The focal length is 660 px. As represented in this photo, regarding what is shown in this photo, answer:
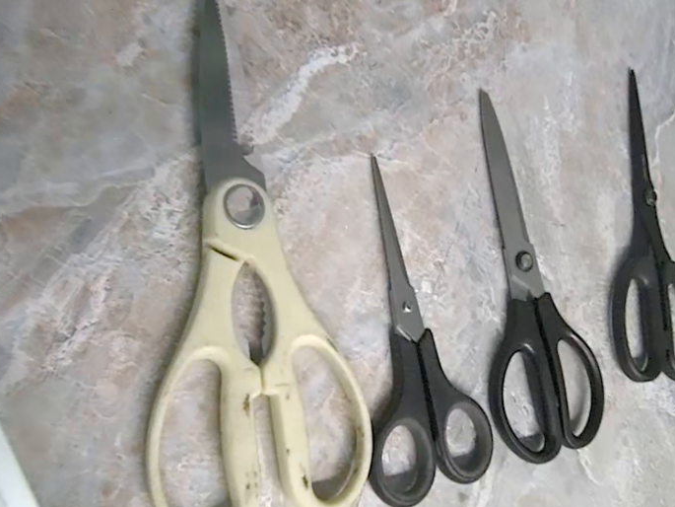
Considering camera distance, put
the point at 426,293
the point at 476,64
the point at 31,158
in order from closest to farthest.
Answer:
1. the point at 31,158
2. the point at 426,293
3. the point at 476,64

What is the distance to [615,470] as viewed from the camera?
33.1 cm

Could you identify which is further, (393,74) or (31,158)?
(393,74)

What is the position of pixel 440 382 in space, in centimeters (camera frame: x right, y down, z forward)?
(4.6, 5.3, 28.3)

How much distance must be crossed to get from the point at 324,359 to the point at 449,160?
0.387 feet

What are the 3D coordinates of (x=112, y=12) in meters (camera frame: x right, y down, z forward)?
(-0.080, -0.081, 0.261)

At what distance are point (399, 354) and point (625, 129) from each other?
213 mm

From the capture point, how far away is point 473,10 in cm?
35.0

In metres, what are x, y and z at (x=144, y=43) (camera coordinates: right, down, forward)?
(-0.070, -0.072, 0.264)

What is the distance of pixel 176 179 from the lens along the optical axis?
25.8cm

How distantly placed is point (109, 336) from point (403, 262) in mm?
123

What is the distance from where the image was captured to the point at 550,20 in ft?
1.23

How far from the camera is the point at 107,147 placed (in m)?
0.25

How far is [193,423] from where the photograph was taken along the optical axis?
0.24 m

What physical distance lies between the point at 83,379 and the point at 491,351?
7.00 inches

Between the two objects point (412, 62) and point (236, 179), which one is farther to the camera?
point (412, 62)

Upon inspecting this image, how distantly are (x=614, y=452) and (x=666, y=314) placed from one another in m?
0.08

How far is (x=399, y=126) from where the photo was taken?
0.32 metres

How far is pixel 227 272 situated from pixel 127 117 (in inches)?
2.51

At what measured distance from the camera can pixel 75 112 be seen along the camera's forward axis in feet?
0.81

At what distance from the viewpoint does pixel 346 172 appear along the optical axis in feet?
0.97

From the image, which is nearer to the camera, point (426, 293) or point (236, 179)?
point (236, 179)

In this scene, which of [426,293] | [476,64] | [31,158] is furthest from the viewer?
[476,64]
